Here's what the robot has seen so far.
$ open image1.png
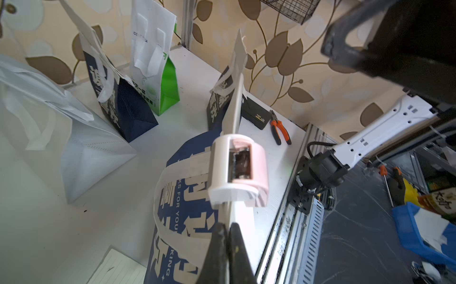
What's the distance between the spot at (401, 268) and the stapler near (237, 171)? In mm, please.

685 mm

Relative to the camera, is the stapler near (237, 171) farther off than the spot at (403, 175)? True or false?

false

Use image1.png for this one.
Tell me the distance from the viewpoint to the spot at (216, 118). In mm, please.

470 mm

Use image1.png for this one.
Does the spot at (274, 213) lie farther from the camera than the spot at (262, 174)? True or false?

true

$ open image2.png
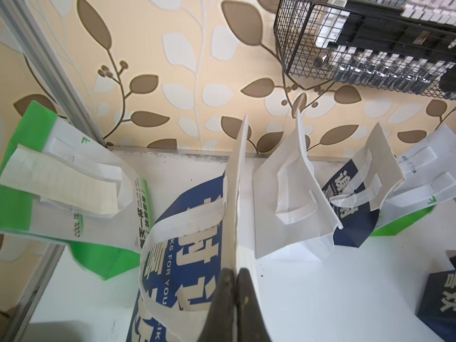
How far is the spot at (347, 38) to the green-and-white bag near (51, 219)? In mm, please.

446 mm

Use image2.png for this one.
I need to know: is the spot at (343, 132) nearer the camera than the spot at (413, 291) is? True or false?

false

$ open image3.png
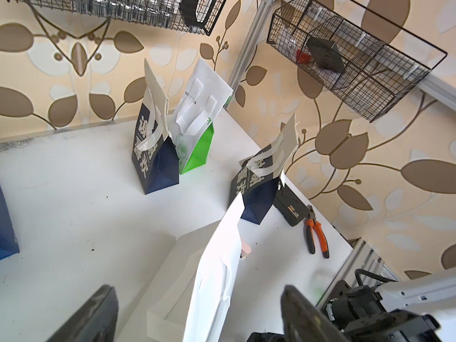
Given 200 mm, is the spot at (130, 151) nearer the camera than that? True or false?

false

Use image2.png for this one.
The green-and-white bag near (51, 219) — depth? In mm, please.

242 mm

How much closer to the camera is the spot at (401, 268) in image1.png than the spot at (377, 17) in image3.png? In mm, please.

153 mm

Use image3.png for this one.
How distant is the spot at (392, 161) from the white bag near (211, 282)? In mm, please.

639 mm

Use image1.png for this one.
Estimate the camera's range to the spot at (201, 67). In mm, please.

721 mm

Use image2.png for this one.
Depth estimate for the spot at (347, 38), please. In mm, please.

259 mm

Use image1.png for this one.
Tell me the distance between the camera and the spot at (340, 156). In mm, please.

413 mm

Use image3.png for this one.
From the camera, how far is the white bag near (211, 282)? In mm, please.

286 mm

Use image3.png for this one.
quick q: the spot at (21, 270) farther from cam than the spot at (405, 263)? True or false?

false

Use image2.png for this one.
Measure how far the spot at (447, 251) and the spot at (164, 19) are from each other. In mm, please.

857 mm

